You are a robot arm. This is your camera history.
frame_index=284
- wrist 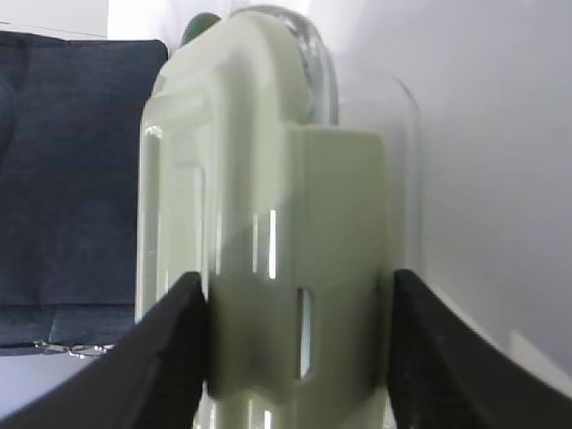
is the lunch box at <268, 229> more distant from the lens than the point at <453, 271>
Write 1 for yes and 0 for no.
0
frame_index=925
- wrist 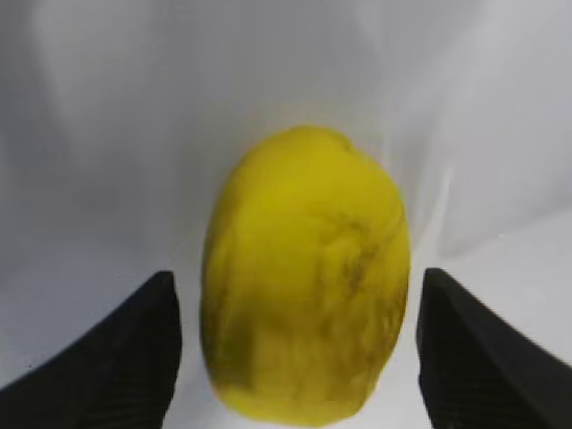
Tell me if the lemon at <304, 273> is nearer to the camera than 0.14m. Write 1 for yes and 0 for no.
1
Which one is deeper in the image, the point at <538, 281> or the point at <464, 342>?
point at <538, 281>
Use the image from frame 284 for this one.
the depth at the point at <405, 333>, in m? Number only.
0.098
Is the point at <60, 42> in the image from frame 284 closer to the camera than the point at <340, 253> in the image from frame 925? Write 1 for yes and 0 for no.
0
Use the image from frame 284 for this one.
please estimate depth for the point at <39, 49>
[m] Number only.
0.407
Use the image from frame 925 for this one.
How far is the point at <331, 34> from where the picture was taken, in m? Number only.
0.124
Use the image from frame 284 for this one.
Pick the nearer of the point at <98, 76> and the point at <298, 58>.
point at <298, 58>
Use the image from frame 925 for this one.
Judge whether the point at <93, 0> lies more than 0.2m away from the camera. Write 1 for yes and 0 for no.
0
